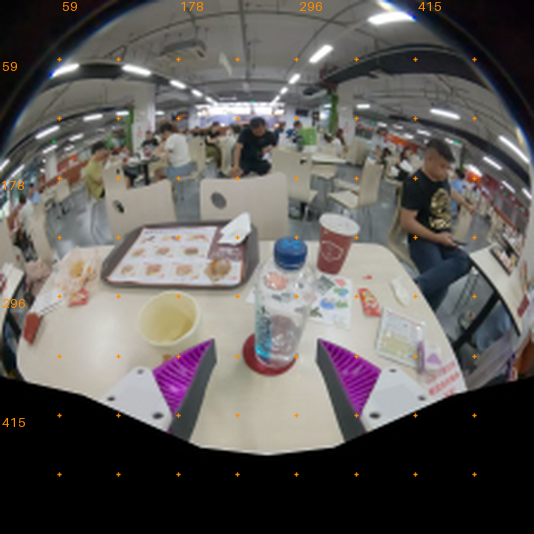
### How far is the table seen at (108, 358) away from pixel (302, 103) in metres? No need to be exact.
7.8 m

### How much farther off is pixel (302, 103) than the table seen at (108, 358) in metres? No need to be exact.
5.2 m

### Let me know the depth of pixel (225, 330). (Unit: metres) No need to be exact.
0.4 m

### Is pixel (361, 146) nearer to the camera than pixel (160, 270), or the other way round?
Pixel (160, 270)

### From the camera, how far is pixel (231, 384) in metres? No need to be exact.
0.3 m

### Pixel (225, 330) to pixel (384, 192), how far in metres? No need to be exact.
4.9 m

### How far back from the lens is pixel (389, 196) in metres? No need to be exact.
3.8 m

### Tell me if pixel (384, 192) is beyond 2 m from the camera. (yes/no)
Yes

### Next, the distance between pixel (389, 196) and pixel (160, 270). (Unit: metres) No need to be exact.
4.6 m

